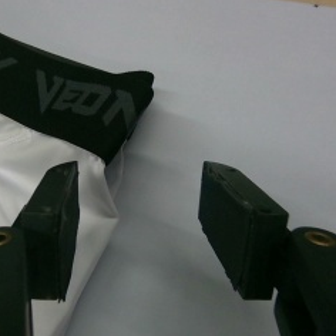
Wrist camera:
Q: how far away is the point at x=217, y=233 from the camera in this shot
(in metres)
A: Approximately 0.091 m.
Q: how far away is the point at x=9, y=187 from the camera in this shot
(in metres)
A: Approximately 0.131 m.
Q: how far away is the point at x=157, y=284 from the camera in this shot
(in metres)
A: Approximately 0.119 m.
